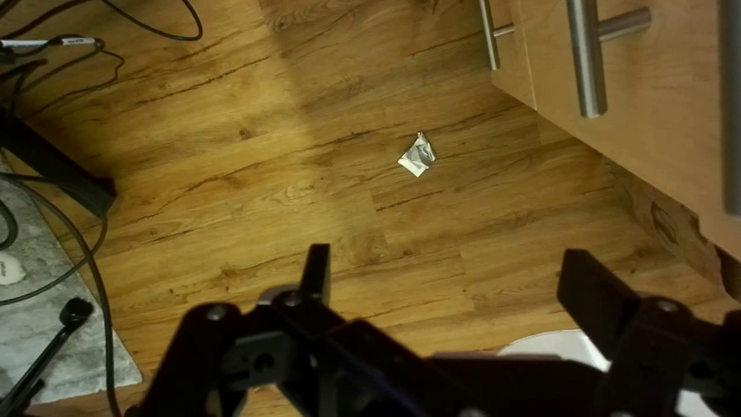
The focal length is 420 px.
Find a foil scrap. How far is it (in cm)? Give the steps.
Pixel: (418, 154)
Edges: (408, 171), (429, 142)
Size in the image = √((429 − 408)² + (171 − 142)²) = 36 px
True size ≈ 8.0 cm
Depth = focal length × true size ÷ size in the image = 420 × 8.0 ÷ 36 = 93.3 cm
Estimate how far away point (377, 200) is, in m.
1.023
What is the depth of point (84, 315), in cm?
117.3
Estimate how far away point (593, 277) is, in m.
0.140
